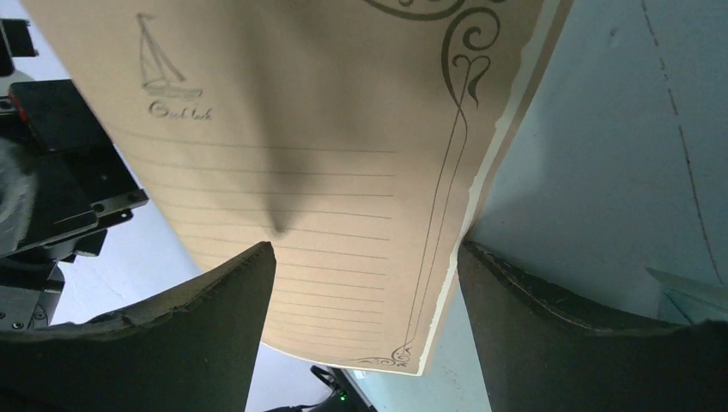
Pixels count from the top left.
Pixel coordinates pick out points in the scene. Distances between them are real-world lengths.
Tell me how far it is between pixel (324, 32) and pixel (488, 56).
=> 0.044 m
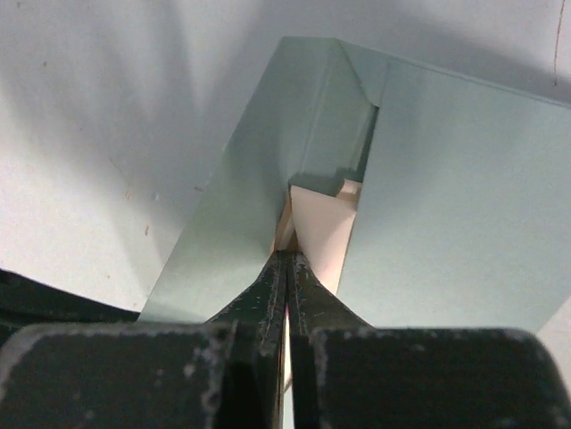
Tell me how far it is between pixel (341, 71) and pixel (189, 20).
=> 0.052 m
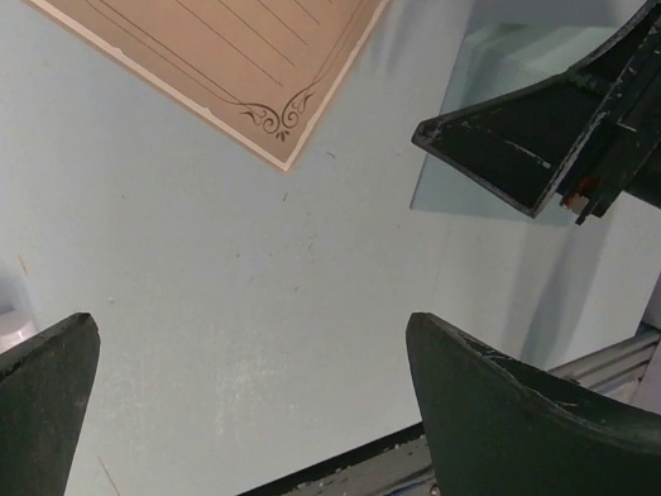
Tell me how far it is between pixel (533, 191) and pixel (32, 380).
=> 0.246 m
